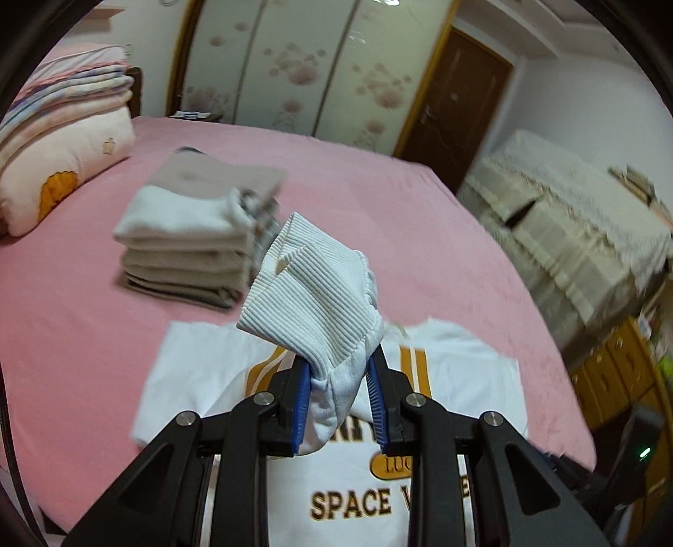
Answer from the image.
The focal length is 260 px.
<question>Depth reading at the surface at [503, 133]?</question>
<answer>2.04 meters</answer>
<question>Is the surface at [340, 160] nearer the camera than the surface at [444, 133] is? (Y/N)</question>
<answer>Y</answer>
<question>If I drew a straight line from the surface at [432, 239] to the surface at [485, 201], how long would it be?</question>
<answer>1.22 meters</answer>
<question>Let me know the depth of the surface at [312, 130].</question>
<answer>1.87 meters</answer>
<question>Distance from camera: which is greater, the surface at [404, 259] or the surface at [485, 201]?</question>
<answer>The surface at [485, 201]</answer>
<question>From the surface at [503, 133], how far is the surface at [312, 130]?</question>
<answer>2.09 meters</answer>
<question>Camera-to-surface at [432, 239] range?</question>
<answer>0.72 meters</answer>
